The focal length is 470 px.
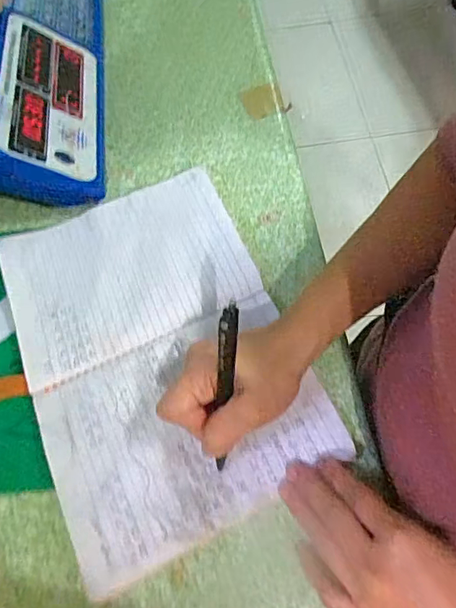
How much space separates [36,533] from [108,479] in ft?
0.209

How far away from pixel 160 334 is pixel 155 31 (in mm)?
402

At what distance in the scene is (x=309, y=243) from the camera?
0.422m

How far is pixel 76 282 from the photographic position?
40.0cm

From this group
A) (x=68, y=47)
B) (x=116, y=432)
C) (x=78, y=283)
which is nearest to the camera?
(x=116, y=432)

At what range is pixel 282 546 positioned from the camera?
1.097 feet

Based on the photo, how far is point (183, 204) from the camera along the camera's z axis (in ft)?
1.375

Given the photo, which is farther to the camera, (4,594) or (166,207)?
(166,207)

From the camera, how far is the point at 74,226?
418 mm

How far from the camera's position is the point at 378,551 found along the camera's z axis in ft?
0.901

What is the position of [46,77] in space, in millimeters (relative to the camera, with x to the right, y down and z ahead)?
(-178, -224, 434)

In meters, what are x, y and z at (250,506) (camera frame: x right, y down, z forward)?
(0.015, 0.135, 0.340)

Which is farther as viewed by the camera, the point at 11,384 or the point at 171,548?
the point at 11,384

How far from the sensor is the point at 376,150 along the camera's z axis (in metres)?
1.554

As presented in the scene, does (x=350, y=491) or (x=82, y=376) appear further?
(x=82, y=376)

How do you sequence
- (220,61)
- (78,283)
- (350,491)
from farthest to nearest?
(220,61) > (78,283) > (350,491)

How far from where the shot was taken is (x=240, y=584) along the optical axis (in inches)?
12.94

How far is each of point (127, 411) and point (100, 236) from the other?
0.154 m

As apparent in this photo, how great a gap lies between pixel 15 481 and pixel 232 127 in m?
0.375

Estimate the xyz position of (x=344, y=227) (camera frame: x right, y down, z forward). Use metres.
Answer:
(0.436, -0.295, 1.735)

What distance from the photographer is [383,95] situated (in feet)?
5.677

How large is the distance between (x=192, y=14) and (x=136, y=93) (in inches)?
5.85

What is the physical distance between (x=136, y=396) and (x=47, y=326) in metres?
0.097
